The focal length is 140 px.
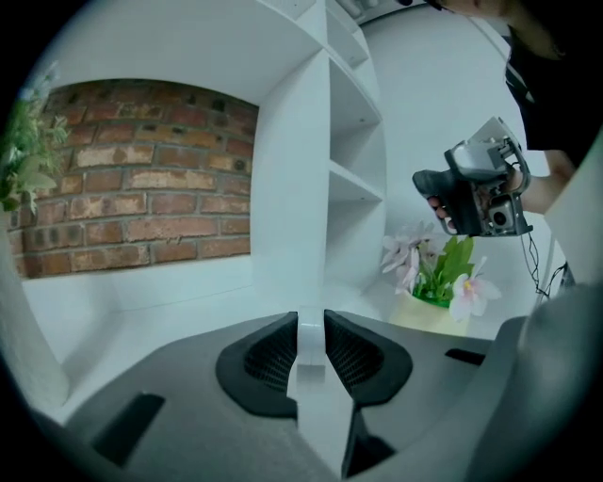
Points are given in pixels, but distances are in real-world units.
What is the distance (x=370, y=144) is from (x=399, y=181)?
0.350 metres

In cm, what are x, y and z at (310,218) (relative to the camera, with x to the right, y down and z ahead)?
(0.7, -2.9, 19.0)

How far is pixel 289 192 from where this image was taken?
216 millimetres

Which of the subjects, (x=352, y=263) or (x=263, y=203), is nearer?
(x=263, y=203)

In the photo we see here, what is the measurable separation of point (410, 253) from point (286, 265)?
0.190m

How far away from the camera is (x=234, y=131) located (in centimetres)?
32.6

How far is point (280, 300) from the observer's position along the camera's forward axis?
0.254m

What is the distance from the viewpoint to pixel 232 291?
30.9 centimetres

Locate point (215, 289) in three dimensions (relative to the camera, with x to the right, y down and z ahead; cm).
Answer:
(-20.5, 11.3, 28.4)

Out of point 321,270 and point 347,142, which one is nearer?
point 321,270

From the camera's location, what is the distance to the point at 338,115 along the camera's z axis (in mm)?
321

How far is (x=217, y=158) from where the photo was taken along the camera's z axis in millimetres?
314

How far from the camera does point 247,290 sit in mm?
326

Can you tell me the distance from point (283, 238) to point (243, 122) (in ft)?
1.301

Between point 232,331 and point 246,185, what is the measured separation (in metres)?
0.406

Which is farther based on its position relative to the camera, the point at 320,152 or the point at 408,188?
the point at 408,188

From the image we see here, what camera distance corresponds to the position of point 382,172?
1.134 feet
